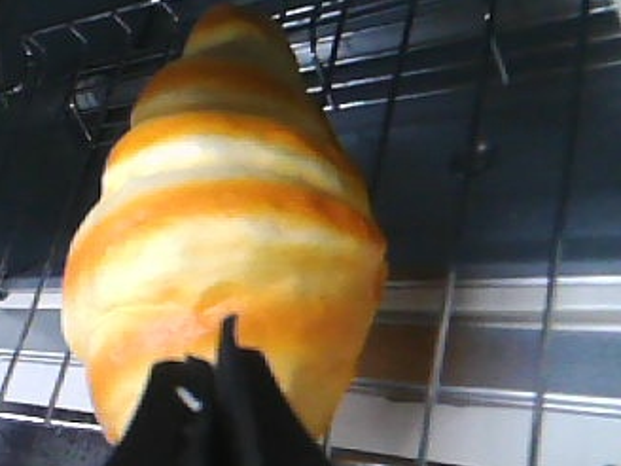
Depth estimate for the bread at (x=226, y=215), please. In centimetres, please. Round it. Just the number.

19

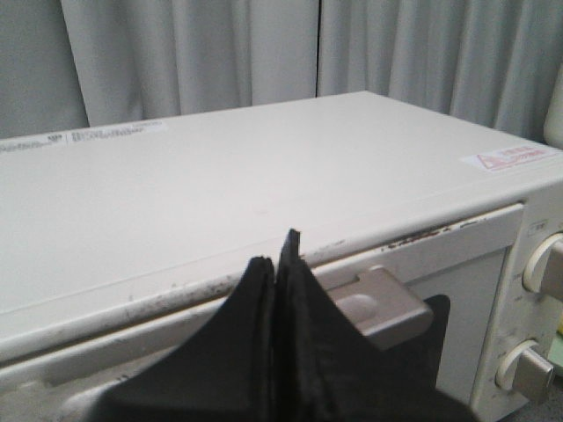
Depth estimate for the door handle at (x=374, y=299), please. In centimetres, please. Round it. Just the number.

16

